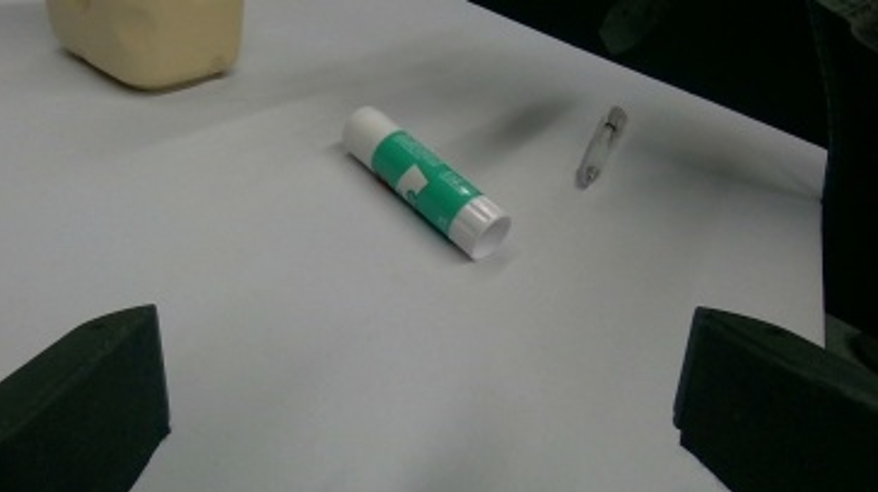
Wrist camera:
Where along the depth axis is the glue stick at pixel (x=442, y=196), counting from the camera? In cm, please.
About 23 centimeters
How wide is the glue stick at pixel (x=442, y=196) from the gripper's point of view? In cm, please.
About 2 centimeters
